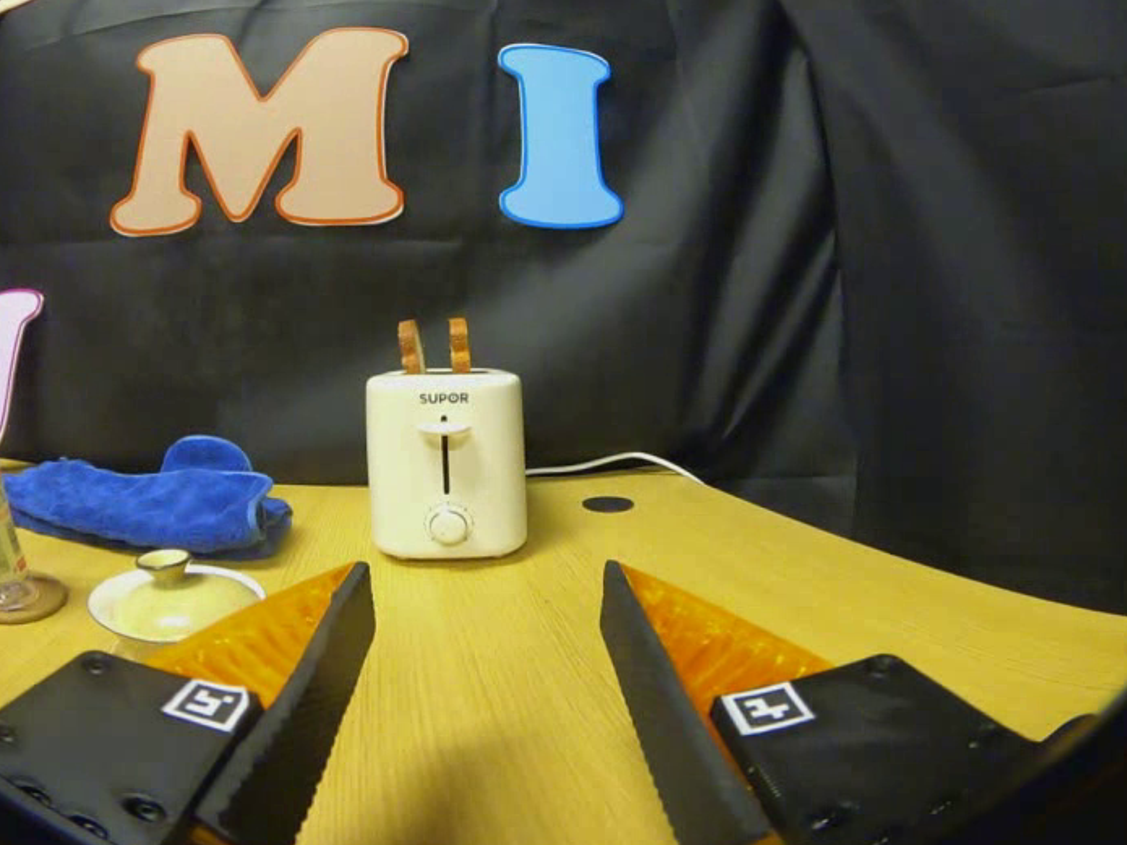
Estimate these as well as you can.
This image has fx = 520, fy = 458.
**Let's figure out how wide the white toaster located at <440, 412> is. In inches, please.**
5 in

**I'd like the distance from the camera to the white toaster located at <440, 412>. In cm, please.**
39 cm

